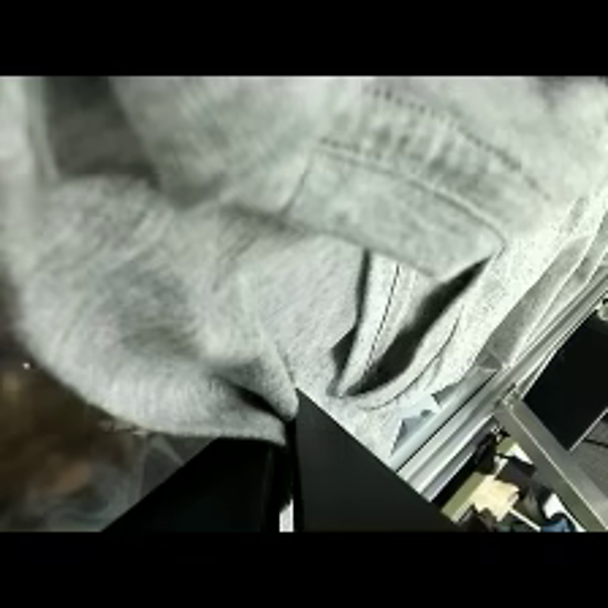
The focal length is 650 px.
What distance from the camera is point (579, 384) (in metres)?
0.670

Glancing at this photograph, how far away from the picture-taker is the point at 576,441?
0.697 metres

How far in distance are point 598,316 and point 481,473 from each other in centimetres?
22.4

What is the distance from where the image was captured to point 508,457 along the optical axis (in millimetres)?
743

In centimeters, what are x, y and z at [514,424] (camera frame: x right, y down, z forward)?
(19.4, 9.3, 54.8)

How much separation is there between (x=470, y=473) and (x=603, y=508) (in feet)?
0.878

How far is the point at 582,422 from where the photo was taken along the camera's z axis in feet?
2.234

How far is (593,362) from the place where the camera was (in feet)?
2.158

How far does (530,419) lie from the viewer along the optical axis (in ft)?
1.798

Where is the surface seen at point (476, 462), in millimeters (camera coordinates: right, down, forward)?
(218, 168, 737)

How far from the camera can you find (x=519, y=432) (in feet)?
1.779

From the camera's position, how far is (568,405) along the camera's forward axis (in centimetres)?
68.6

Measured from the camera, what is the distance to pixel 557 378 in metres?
0.683

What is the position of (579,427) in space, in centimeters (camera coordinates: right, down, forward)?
(31.2, 11.9, 68.6)
